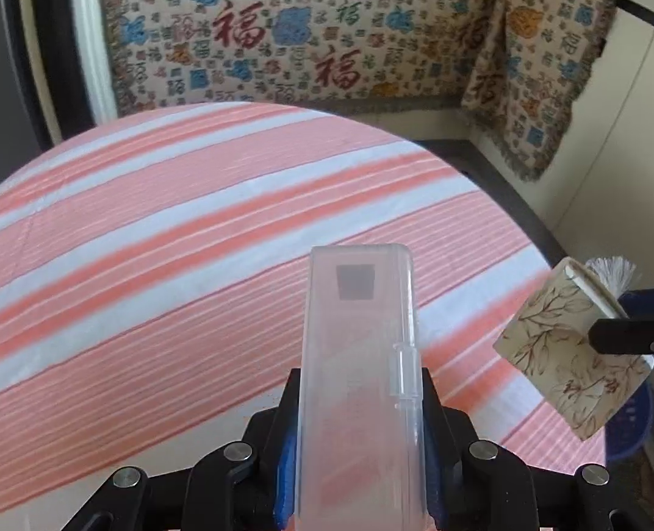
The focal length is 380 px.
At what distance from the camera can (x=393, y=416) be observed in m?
0.091

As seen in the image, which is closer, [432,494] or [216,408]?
[432,494]

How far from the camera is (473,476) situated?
0.067 m

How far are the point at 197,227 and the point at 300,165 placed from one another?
0.114m

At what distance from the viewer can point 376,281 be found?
0.115 meters

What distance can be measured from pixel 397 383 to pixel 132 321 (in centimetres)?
18.3

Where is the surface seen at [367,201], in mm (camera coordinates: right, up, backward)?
(33, 53, -307)

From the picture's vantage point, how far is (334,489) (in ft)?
0.270

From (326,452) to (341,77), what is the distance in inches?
35.18

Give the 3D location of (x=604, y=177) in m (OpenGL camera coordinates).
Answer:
(0.603, 0.204, -0.643)

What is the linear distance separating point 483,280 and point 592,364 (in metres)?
0.123

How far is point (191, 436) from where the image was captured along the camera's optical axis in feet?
0.556

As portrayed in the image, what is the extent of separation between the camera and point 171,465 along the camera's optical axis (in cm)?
15.7

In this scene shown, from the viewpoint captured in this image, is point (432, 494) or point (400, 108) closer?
point (432, 494)

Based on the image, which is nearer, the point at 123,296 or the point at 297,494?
the point at 297,494

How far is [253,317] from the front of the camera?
0.222 metres

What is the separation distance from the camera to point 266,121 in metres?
0.390

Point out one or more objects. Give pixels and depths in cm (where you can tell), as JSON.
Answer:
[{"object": "tissue pack", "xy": [562, 342], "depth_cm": 15.4}, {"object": "patterned cloth", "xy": [330, 13], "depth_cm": 68.8}, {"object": "round striped table", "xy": [117, 276], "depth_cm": 23.4}, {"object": "clear plastic box", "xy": [357, 386]}]
